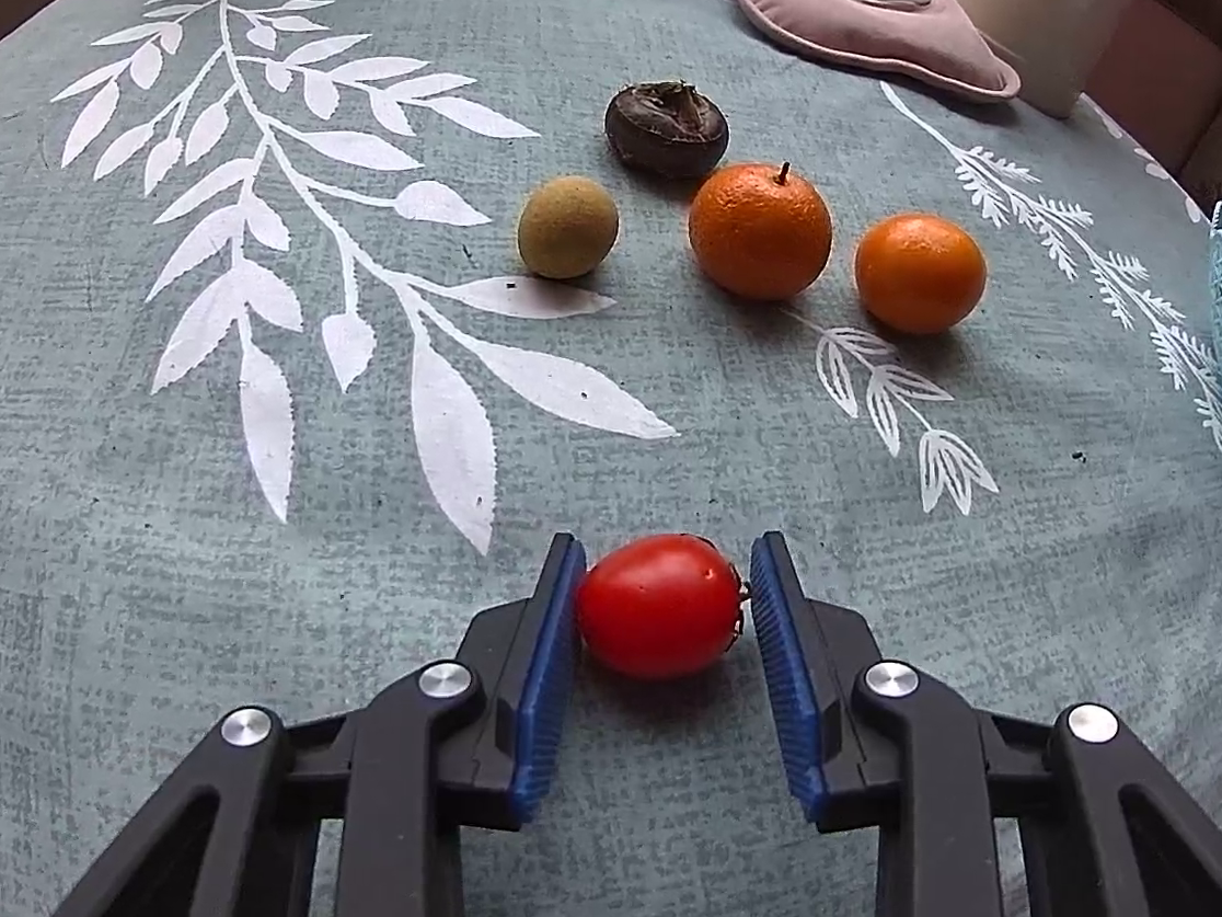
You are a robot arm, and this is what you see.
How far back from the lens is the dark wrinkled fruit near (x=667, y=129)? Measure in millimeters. 205 mm
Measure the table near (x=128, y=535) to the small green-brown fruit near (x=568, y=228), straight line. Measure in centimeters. 12.7 cm
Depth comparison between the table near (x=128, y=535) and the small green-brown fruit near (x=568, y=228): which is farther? the small green-brown fruit
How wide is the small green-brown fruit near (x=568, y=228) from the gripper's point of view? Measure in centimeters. 2.6 cm
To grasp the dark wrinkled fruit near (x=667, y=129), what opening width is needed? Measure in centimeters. 4.2 cm
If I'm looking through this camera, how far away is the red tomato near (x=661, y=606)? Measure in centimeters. 10.5 cm
